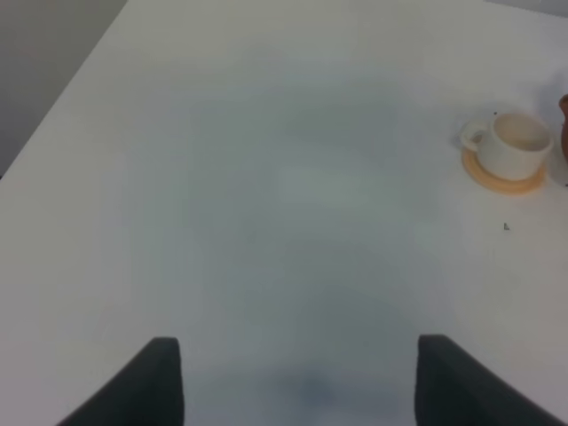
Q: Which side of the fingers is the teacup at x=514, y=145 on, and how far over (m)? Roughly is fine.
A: right by 0.20
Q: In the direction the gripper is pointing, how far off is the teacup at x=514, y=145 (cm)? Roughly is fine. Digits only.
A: 37
